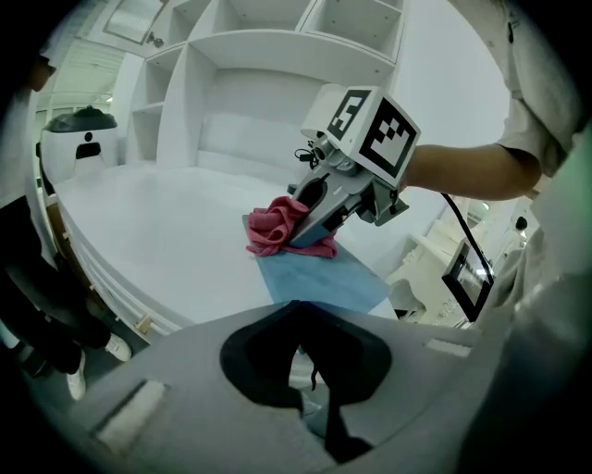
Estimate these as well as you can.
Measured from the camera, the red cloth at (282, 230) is 15.6 centimeters away.
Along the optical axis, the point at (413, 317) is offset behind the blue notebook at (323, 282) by 61.1 centimeters.
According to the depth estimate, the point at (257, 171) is 58.6 centimeters from the camera.
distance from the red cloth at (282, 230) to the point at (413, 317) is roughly 124.5 centimeters
